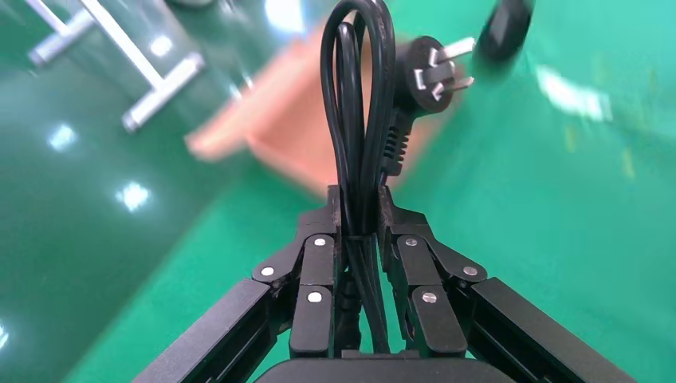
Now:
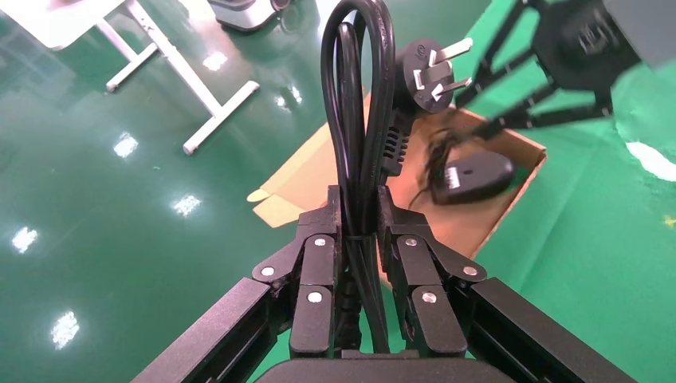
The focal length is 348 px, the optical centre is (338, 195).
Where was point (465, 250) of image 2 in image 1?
hidden
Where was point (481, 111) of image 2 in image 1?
hidden
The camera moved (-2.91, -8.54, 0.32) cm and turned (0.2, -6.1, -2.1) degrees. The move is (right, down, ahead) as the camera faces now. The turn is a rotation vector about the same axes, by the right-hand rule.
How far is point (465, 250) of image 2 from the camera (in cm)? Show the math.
Same point in image 1: hidden, so can't triangulate
Estimated depth ≈ 42.1 cm
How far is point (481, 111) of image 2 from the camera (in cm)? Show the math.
Same point in image 1: hidden, so can't triangulate
Estimated depth ≈ 51.0 cm
